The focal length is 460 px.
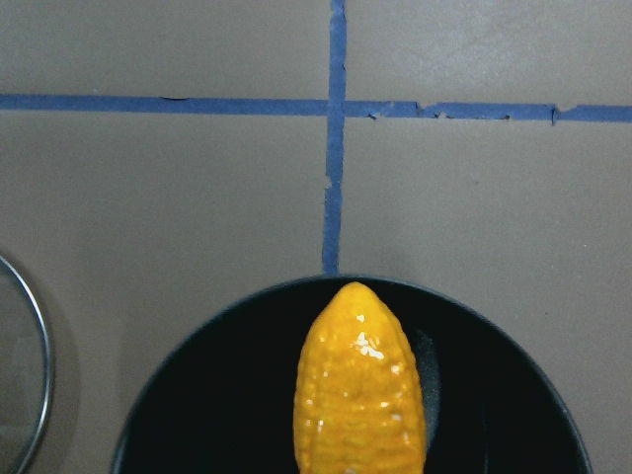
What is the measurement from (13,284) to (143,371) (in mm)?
93

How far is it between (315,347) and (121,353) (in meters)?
0.140

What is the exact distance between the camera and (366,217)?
0.264 metres

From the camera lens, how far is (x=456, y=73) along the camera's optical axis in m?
0.271

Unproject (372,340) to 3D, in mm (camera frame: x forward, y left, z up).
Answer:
(173, -21, -40)

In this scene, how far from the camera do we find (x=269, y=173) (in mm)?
269

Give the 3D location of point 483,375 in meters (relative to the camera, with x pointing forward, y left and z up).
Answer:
(0.225, -0.082, -0.069)

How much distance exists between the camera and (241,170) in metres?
0.270

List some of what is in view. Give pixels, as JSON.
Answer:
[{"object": "corn", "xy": [360, 396]}]

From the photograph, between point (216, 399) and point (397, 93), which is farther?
point (397, 93)

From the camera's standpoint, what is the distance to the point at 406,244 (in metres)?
0.261

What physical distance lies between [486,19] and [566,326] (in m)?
0.185

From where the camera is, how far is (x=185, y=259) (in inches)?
10.46

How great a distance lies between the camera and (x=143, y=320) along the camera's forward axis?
10.33 inches

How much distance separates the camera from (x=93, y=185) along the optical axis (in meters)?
0.273

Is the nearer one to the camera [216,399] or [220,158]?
[216,399]

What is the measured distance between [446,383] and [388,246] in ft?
0.260

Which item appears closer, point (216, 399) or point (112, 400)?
point (216, 399)
